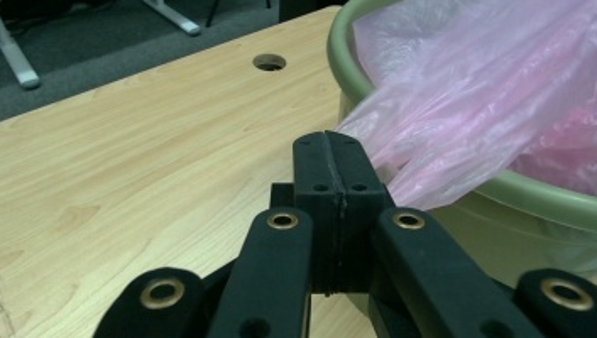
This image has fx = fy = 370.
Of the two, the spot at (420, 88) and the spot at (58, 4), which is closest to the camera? The spot at (420, 88)
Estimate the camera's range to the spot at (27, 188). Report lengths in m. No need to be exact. 0.34 m
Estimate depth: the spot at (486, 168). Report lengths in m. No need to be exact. 0.12 m
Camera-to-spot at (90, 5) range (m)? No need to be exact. 1.97 m
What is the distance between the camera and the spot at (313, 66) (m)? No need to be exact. 0.54 m
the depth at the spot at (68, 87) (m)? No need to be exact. 1.48 m
